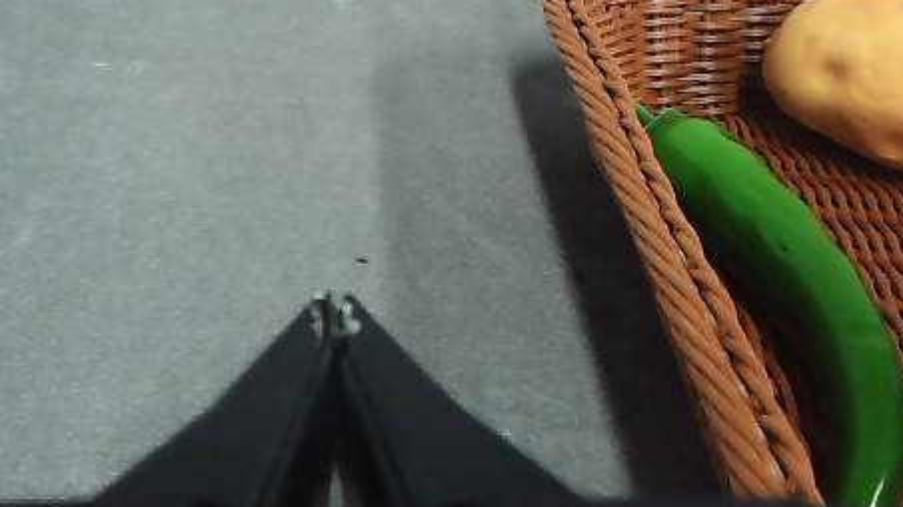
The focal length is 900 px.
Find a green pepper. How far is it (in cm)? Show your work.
Position in the image: (792, 284)
Edges: (713, 122), (900, 497)
Apparent span = √((900 − 713)² + (497 − 122)²) = 419 px
Physical span ≈ 12.5 cm
Depth = focal length × physical span / apparent span = 900 × 12.5 / 419 = 26.8 cm
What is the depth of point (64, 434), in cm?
24.6
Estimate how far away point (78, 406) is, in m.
0.253
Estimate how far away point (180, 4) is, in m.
0.447
